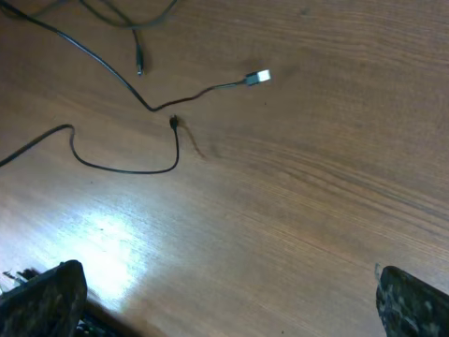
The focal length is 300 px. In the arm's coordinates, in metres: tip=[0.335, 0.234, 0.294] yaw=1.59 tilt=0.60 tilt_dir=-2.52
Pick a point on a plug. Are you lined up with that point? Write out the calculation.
Plug: at (256, 78)
Going straight down, the gripper lands at: (322, 208)
Error right in the image ≈ -0.084 m
Error up in the image ≈ 0.173 m
Image right, in the arm's axes = (cos(yaw), sin(yaw)) = (cos(1.59), sin(1.59)) = (-0.019, 1.000)
Image up, in the arm's axes = (-sin(yaw), cos(yaw)) = (-1.000, -0.019)
Move = error right × image right + error up × image up = -0.084 × (-0.019, 1.000) + 0.173 × (-1.000, -0.019) = (-0.171, -0.087) m
Goal = tip + move = (0.335, 0.234) + (-0.171, -0.087) = (0.164, 0.147) m
Distance to move = √((-0.171)² + (-0.087)²) = 0.192 m
Lined up (within 0.02 m)? 0.192 ≥ 0.02, so no
